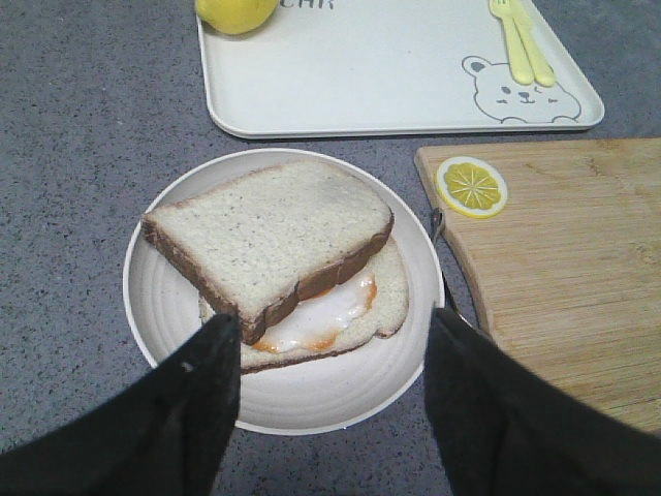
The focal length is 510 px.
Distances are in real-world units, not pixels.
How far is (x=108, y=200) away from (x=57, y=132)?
0.075 m

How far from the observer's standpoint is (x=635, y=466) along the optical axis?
0.062 meters

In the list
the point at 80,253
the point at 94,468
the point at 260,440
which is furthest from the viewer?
the point at 80,253

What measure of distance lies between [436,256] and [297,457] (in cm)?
15.1

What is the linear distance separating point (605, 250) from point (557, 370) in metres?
0.119

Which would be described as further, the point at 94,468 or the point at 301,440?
the point at 301,440

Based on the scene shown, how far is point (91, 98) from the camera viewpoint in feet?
1.313

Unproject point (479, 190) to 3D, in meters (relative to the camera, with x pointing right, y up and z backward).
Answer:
(0.116, 0.027, -0.396)

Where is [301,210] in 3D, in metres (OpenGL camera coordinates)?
(-0.020, 0.010, -0.327)

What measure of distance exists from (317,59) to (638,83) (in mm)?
358

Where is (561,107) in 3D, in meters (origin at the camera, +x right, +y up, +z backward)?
(0.227, 0.115, -0.503)

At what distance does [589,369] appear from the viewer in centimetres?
33.0

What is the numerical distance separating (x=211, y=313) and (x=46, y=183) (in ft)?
0.518

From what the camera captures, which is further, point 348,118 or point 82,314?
point 348,118

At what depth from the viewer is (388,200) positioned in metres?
0.368

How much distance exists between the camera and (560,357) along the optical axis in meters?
0.331

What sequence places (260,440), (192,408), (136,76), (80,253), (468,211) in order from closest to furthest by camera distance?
(192,408), (260,440), (80,253), (468,211), (136,76)

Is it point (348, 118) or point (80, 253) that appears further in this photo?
point (348, 118)

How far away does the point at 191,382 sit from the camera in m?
0.084

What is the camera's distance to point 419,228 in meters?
0.354

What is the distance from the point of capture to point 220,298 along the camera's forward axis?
27.3 centimetres

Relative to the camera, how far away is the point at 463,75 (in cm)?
50.5

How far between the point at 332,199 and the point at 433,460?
0.557 feet
